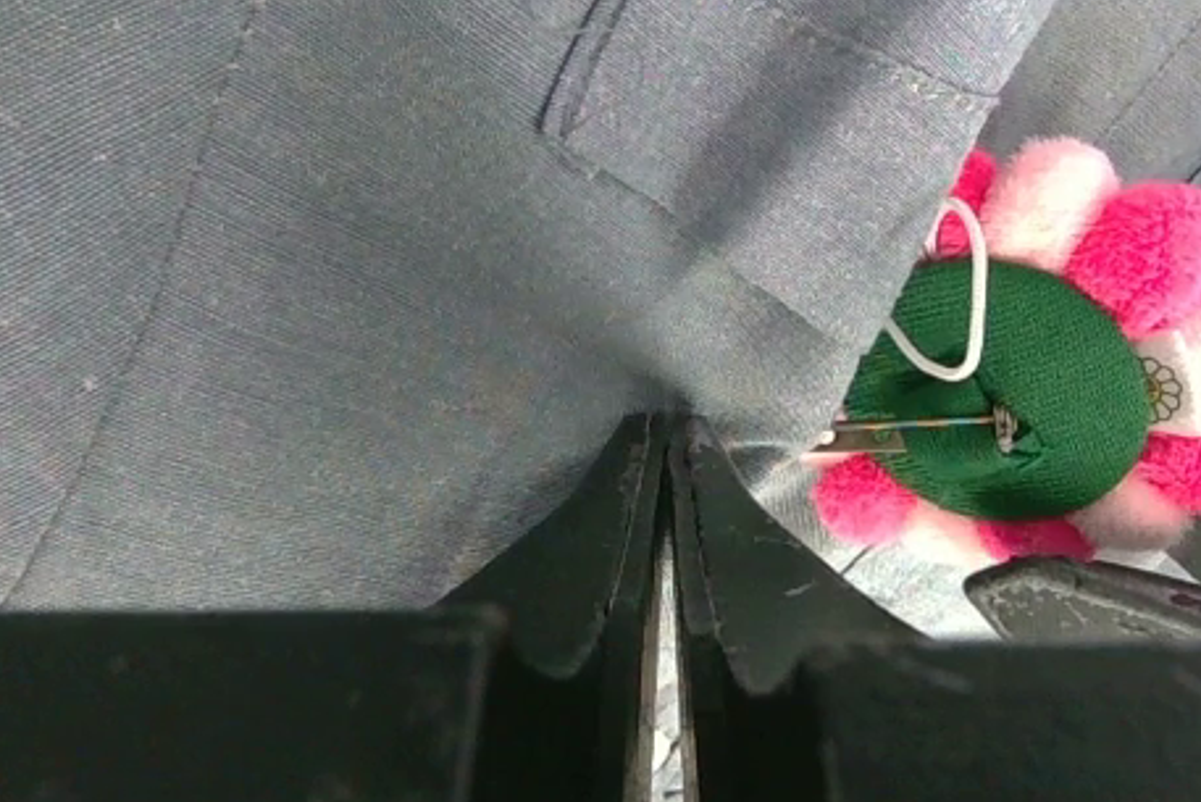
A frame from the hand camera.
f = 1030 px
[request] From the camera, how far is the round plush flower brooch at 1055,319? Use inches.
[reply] 5.2 inches
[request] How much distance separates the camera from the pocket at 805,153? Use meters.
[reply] 0.118 meters
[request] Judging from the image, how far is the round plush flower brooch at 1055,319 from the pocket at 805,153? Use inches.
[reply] 1.6 inches
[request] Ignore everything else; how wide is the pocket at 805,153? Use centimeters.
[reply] 2.8 centimeters
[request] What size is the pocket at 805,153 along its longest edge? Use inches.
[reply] 1.8 inches
